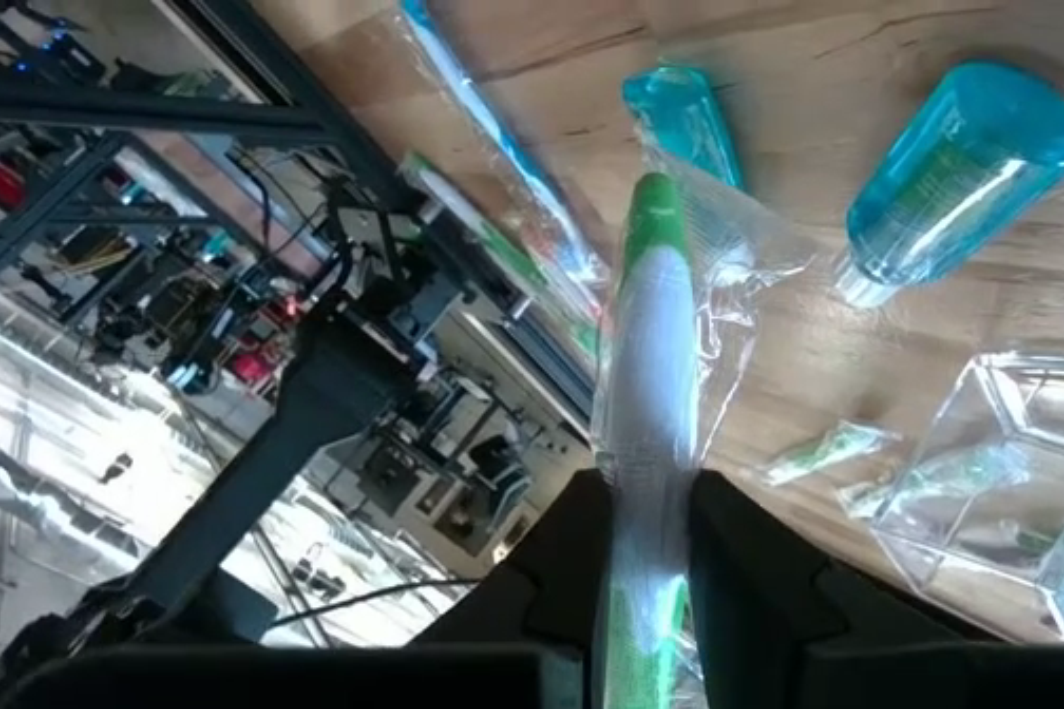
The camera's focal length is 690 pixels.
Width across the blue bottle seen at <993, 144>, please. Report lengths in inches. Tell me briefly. Maybe 1.4 inches.
